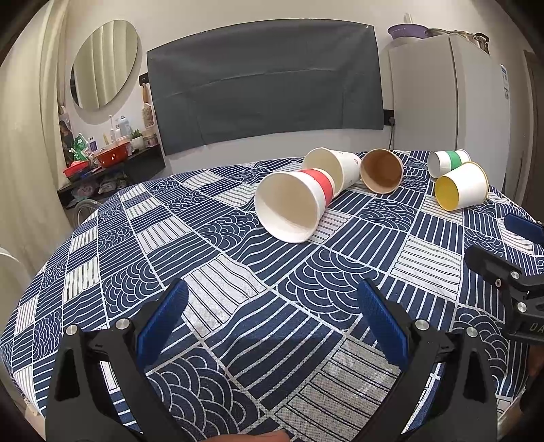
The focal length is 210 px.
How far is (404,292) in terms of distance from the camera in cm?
14.3

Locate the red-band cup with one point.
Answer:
[294, 204]

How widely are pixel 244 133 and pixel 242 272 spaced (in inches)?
34.53

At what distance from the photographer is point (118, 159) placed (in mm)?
673

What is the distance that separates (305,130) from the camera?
0.93m

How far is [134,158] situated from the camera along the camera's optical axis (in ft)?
2.49

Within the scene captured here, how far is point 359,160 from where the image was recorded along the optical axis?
312mm

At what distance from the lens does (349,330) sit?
12.7 centimetres

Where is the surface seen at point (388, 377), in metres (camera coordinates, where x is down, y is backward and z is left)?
(0.097, -0.088, -0.073)

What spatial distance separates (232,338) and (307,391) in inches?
2.56

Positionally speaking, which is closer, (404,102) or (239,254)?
(239,254)

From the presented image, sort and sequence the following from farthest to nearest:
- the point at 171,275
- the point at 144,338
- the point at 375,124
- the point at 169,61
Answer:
the point at 375,124 → the point at 169,61 → the point at 171,275 → the point at 144,338

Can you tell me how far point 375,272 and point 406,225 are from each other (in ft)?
0.32

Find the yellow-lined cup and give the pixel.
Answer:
[460, 190]

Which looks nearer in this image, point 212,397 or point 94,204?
point 212,397

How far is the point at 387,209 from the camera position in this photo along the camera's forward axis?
0.850 feet

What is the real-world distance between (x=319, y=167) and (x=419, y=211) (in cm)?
16.1

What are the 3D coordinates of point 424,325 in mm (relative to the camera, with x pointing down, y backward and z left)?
(42, -61, -63)

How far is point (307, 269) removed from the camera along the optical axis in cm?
18.6
